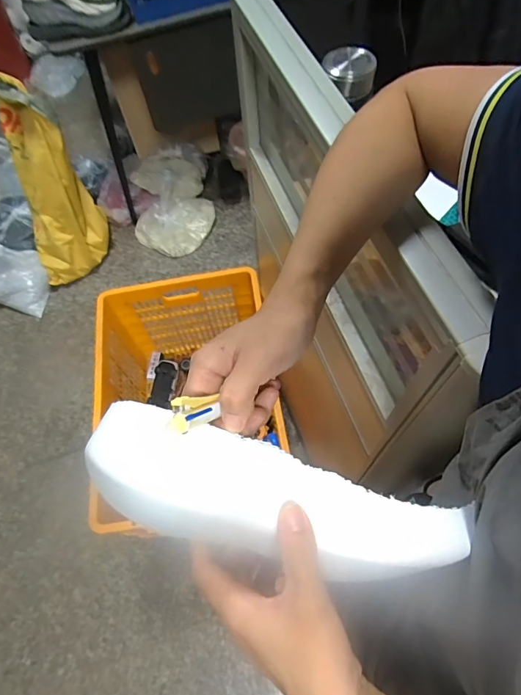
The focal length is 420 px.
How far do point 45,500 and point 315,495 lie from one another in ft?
4.150

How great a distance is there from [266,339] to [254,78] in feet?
1.707

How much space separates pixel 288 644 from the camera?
23.2 centimetres

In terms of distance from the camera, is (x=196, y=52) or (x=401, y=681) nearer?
(x=401, y=681)

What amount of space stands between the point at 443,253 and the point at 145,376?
1.198 meters

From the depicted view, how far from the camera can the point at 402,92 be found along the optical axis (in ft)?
1.081

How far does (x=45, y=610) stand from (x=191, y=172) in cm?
158.3

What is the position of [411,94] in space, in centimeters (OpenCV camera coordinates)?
(11.6, -19.5, 32.8)

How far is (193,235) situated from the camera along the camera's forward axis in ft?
5.393

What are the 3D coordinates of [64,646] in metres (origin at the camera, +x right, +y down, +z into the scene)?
(-0.518, 0.788, 1.072)

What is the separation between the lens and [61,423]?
133.9cm

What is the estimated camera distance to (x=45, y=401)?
4.588 feet

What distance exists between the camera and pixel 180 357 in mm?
1453

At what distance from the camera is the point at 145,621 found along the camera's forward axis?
1107 millimetres

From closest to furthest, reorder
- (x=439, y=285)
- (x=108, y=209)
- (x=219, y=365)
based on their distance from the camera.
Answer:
(x=219, y=365)
(x=439, y=285)
(x=108, y=209)

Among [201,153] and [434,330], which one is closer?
[434,330]

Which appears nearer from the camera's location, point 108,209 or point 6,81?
point 6,81

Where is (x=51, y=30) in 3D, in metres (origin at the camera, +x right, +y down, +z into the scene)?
(-0.569, -0.860, 1.141)

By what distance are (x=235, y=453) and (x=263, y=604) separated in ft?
0.301

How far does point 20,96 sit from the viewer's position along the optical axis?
126.9 centimetres

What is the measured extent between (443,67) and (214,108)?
131.9 centimetres

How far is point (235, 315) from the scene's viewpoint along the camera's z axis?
4.412 feet

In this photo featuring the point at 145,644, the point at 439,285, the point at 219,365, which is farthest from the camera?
the point at 145,644
